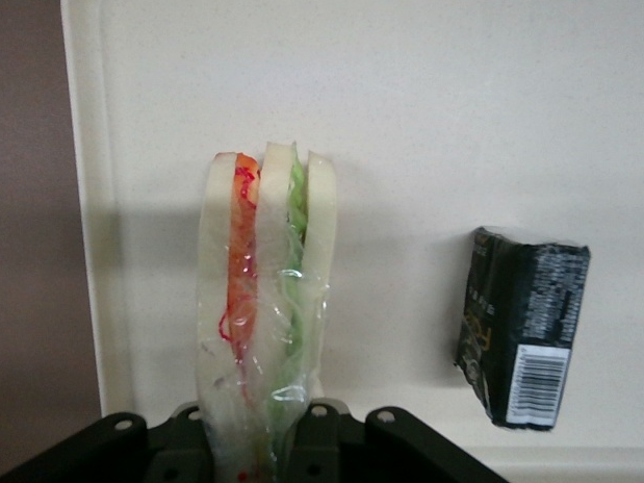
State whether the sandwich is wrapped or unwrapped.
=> Wrapped in clear plastic
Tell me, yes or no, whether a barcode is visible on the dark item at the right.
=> Yes, it is
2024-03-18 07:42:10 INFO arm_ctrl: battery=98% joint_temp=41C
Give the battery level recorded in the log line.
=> 98%
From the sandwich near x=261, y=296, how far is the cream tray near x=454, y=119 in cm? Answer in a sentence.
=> I'd say 12.7 centimeters.
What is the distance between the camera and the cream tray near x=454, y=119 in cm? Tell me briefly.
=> 19.1 centimeters from the camera.
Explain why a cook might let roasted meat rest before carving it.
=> Resting lets the juices settle back through the meat so that fewer run out when it is cut.
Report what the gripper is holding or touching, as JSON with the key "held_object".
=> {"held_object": "sandwich"}
